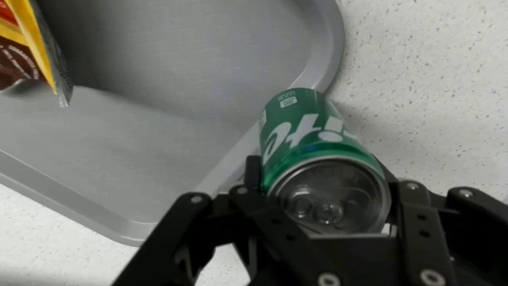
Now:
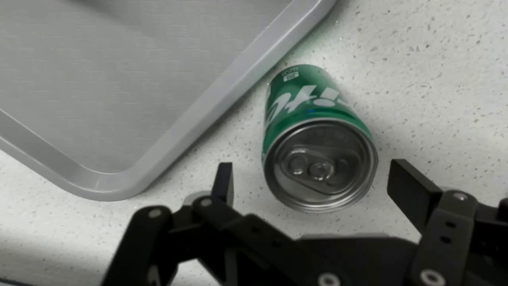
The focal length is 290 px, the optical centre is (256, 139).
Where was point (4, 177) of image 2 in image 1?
[61, 233]
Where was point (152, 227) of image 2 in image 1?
on the gripper
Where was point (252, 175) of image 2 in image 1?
hidden
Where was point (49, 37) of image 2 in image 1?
[95, 124]
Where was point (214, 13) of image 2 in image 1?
[229, 95]
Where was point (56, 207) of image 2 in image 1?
[106, 252]
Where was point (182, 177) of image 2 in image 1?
hidden
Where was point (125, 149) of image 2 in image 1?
[162, 203]
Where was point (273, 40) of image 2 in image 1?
hidden
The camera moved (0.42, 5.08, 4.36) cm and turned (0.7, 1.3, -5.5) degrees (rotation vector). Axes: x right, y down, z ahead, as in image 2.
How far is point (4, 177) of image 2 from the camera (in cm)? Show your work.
Match in image 1: (61, 233)
Lens distortion: small
Corrected for the turn = (61, 233) rotated by (-0.7, -1.3, 5.5) degrees = (42, 219)
Disparity in y = 219 - 177 = 42 px
Pixels from centre = 219 - 139 = 80 px
Depth = (focal length × move down - pixels from centre × move ahead) / disparity = (290 × 5.08 - 80 × 4.36) / 42 = (1473.2 - 348.8) / 42 = 1124.4 / 42 = 26.8 cm
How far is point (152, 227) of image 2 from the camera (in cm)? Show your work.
Match in image 1: it moves with the camera, so can't triangulate
Estimated depth ≈ 9.8 cm
